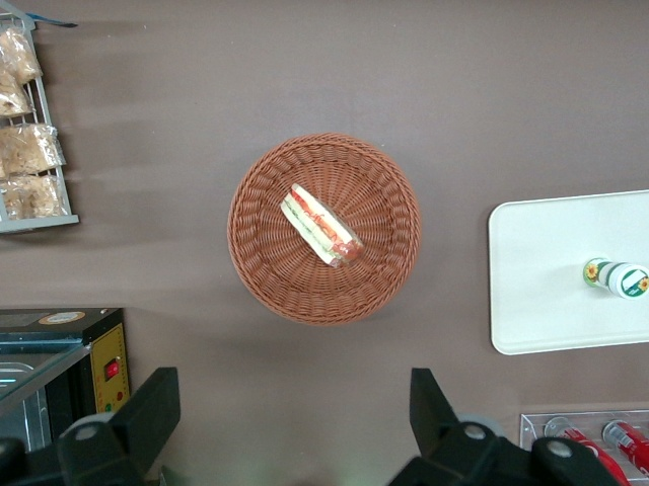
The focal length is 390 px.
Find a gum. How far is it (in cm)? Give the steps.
Position in the image: (616, 276)
Edge pixels: (613, 294), (618, 263)
Size in the image = √((618 - 613)² + (294 - 263)²) = 31 px
Physical size ≈ 4.6 cm
Depth = focal length · physical size / size in the image = 390 · 4.6 / 31 = 57.9 cm
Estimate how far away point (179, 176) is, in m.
0.62
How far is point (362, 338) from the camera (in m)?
0.66
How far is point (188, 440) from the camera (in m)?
0.68
